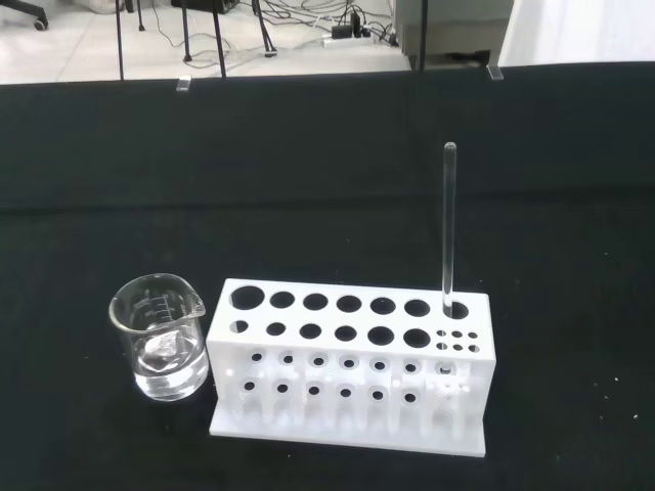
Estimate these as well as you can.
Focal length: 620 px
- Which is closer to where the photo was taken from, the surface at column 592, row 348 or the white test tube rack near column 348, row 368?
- The white test tube rack near column 348, row 368.
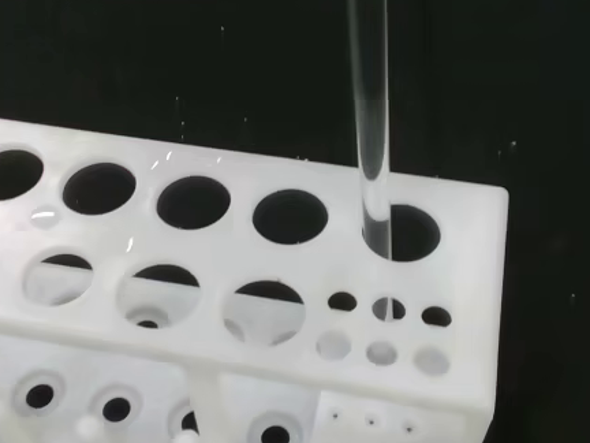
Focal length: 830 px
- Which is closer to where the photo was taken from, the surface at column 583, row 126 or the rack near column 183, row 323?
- The rack near column 183, row 323.
